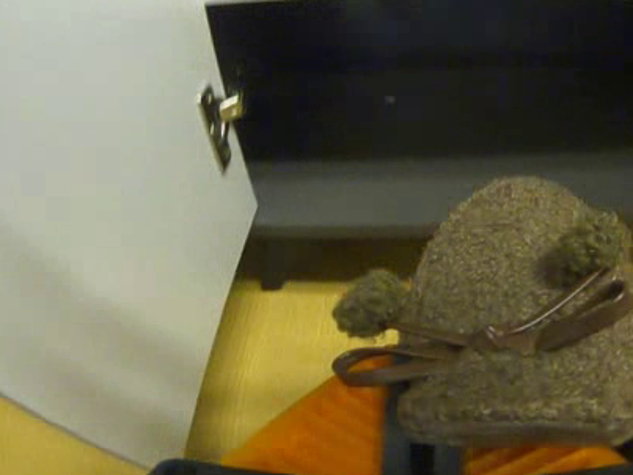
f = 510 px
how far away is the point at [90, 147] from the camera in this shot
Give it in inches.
7.7 in
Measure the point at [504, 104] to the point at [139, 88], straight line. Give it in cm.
36.7 cm
